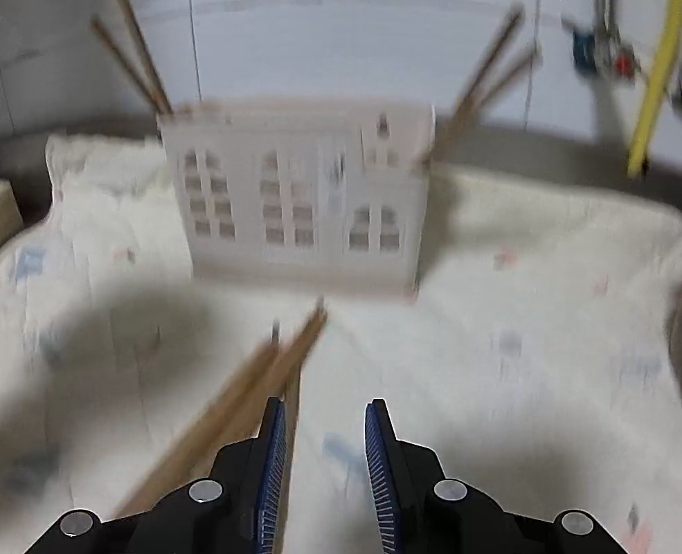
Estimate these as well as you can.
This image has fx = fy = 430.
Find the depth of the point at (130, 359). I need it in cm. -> 28.1 centimeters
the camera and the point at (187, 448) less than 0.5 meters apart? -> Yes
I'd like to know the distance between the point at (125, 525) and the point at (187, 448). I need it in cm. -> 16.7 centimeters
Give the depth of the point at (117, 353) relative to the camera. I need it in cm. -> 28.5 centimeters
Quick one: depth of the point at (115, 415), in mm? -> 242 millimeters
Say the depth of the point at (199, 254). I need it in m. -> 0.340 meters
